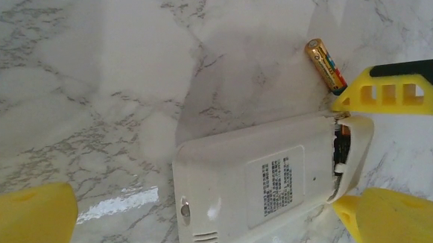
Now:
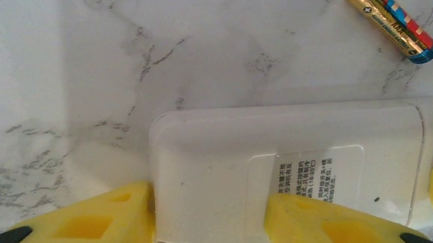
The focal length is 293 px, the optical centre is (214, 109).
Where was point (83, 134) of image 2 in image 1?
[156, 106]
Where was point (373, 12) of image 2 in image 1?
[319, 59]
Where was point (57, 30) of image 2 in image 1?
[156, 33]
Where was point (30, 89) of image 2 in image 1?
[132, 68]
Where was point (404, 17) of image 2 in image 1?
[334, 66]
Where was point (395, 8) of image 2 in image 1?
[330, 60]
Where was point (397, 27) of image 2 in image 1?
[330, 70]
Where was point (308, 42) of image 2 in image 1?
[284, 71]
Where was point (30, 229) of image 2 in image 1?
on the gripper
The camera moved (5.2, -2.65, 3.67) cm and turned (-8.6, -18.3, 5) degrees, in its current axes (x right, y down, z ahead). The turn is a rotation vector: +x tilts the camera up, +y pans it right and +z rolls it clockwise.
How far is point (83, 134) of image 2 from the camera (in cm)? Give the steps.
In image 1: (156, 106)
Lens distortion: small
Without the rotation = (156, 106) rotated by (8.6, 18.3, -5) degrees = (248, 63)
Parallax in x = 248 - 83 = 165 px
Pixels from centre = 248 - 214 = 34 px
Depth = (focal length * move right - pixels from centre * move ahead) / parallax = (293 * 5.2 - 34 * 3.67) / 165 = (1523.6 - 124.78) / 165 = 1398.82 / 165 = 8.5 cm
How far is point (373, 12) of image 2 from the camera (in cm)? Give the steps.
In image 1: (319, 59)
Lens distortion: small
Without the rotation = (319, 59) rotated by (8.6, 18.3, -5) degrees = (443, -19)
Parallax in x = 443 - 373 = 70 px
Pixels from centre = 443 - 214 = 229 px
Depth = (focal length * move right - pixels from centre * move ahead) / parallax = (293 * 5.2 - 229 * 3.67) / 70 = (1523.6 - 840.43) / 70 = 683.17 / 70 = 9.8 cm
